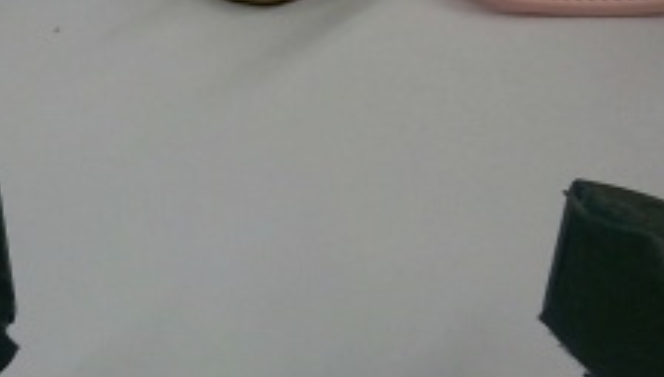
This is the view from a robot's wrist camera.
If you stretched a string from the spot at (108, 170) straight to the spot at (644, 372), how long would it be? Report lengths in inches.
7.1 inches
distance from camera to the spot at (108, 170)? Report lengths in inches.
8.6 inches
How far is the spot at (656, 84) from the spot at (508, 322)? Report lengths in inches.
5.1 inches
